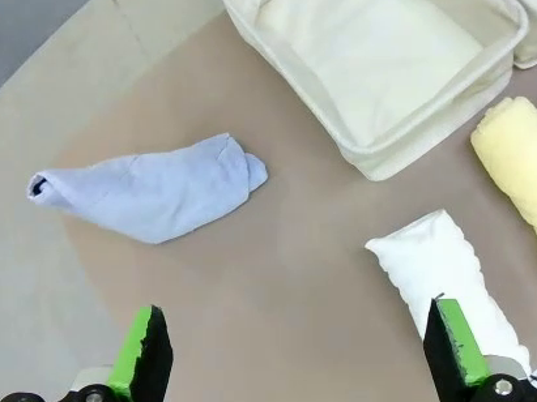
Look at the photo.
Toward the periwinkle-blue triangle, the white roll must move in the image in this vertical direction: up.
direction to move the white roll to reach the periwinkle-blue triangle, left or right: left
